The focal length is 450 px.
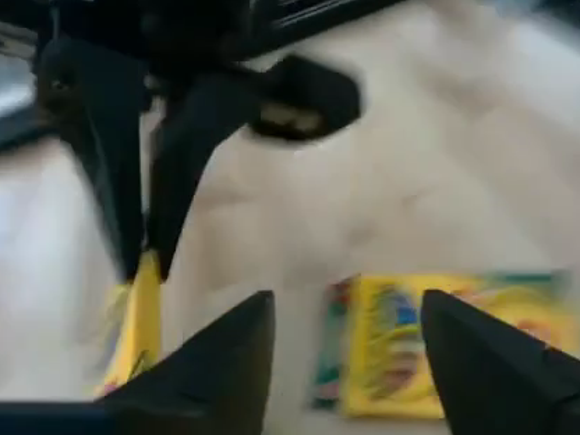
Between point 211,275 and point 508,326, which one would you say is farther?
point 211,275

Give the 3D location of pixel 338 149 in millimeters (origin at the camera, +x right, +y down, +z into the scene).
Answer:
(35, -49, 332)

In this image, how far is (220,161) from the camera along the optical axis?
14.29 inches

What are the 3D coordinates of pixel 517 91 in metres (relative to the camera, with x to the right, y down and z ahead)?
(0.165, -0.091, 0.321)

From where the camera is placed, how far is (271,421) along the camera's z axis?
20.5 centimetres

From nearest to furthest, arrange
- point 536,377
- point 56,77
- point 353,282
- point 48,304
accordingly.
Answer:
point 536,377 < point 56,77 < point 353,282 < point 48,304

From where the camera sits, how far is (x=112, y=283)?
29.9 cm

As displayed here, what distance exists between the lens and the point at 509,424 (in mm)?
68

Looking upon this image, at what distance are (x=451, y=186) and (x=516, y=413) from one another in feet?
0.734

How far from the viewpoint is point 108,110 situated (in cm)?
15.4

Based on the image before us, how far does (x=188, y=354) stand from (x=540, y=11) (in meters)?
0.445

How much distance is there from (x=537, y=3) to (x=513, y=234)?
27.5 cm

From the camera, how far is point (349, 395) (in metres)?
0.194

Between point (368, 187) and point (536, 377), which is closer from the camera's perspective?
point (536, 377)

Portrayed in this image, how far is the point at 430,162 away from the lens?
0.295 m

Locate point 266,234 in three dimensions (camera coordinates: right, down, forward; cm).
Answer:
(-1.4, 1.1, 29.0)

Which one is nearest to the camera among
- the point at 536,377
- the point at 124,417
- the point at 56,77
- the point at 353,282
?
the point at 124,417

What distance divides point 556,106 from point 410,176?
11.4cm

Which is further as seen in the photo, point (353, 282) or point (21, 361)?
point (21, 361)

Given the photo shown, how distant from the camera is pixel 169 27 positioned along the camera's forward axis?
0.563 ft

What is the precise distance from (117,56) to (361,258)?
16.1 centimetres

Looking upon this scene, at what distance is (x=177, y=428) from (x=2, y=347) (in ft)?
0.978

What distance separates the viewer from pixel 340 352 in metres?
0.218
